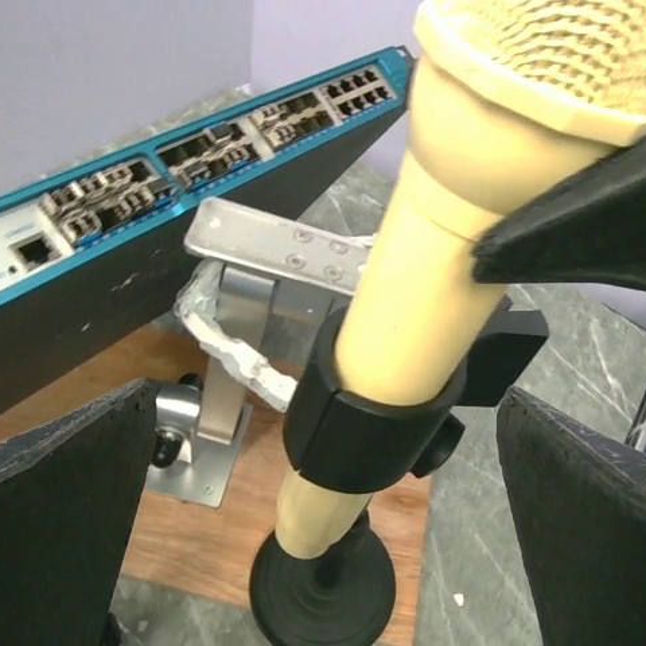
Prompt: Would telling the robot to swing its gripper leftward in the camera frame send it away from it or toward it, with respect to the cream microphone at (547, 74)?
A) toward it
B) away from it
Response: B

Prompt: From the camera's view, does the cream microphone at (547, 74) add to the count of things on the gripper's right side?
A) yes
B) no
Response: A

